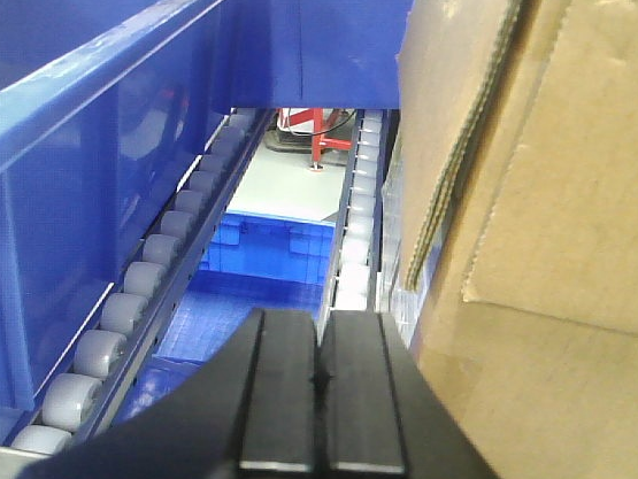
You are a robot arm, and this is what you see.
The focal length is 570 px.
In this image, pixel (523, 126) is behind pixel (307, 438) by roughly 7.2 cm.
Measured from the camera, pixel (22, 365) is 26.7 cm away.
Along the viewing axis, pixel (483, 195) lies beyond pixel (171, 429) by 9.1 cm.
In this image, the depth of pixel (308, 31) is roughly 58.1 cm.
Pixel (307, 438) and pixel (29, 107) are 16.8 cm apart.
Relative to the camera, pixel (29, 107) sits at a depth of 19.3 cm.
